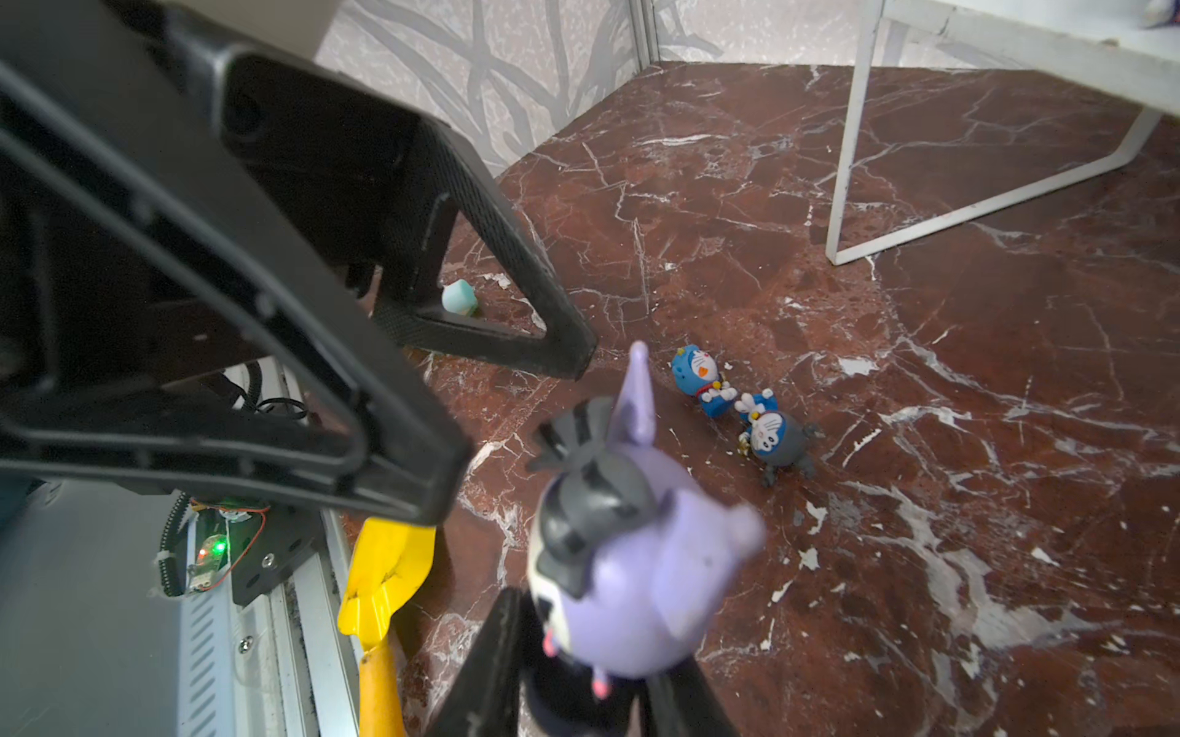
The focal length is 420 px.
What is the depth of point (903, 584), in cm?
19.8
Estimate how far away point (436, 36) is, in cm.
56.6
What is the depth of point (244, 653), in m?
0.283
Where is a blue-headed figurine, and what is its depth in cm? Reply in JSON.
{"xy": [702, 382], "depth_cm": 27.5}
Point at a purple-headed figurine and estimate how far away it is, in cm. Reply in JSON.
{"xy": [657, 574], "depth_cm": 5.9}
